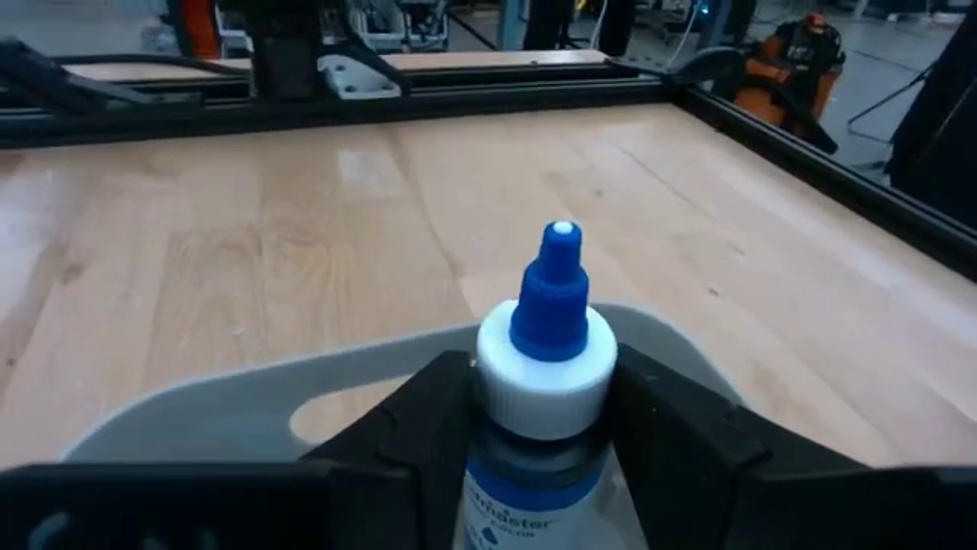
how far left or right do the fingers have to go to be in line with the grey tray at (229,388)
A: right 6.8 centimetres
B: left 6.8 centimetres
B
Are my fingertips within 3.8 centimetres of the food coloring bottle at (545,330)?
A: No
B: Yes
B
